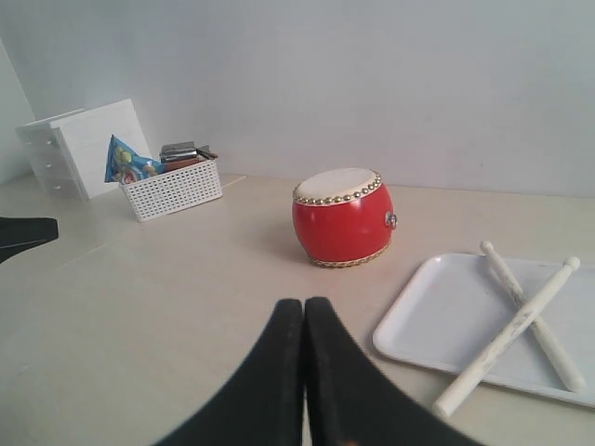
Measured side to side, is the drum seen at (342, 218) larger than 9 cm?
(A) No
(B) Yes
(B)
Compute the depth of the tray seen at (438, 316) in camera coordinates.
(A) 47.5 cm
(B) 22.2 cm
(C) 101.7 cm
(A)
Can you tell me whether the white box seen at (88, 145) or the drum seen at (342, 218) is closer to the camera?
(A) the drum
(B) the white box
(A)
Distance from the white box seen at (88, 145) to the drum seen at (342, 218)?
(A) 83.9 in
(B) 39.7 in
(B)
